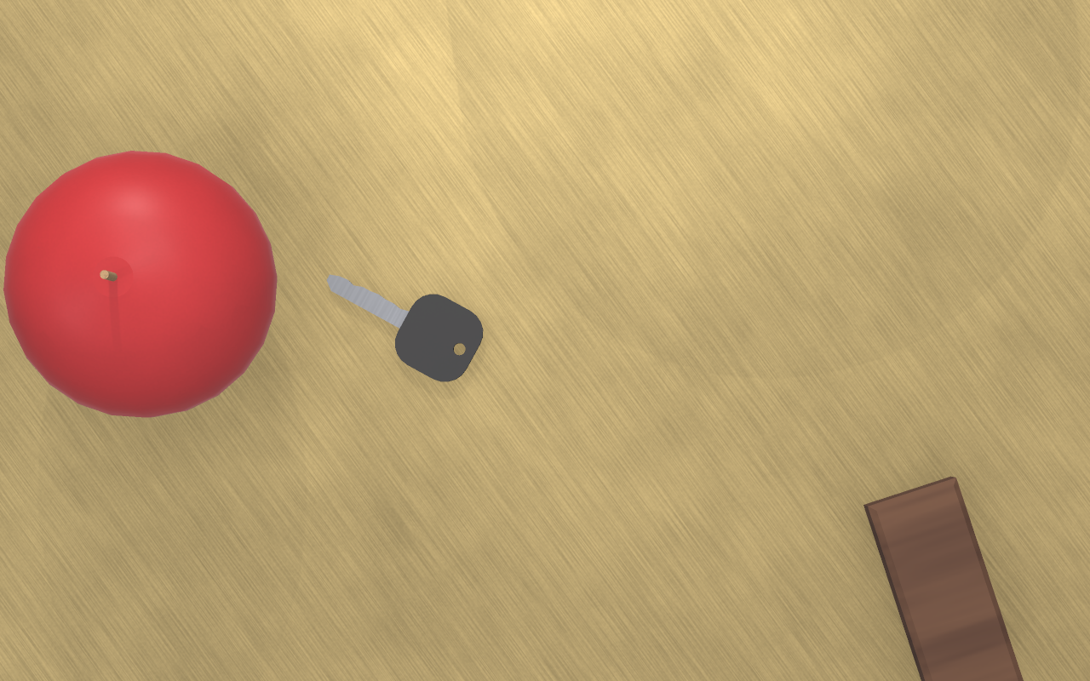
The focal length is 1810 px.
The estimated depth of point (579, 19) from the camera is 0.598 metres.
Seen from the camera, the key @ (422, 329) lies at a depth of 0.592 metres.
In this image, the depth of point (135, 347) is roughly 0.524 metres.
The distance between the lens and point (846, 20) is 0.598 metres.
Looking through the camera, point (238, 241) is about 0.538 metres away.
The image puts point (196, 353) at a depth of 0.532 metres.
